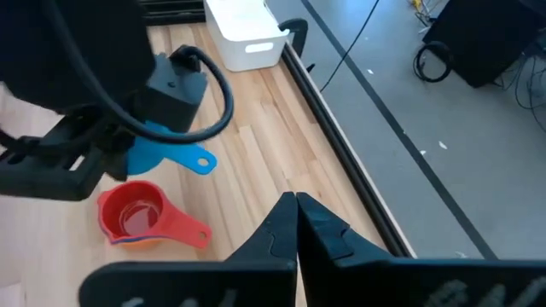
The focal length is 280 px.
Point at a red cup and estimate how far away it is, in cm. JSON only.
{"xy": [141, 218], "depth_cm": 38.8}
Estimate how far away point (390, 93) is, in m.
1.93
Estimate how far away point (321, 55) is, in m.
2.05
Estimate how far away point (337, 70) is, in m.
1.98
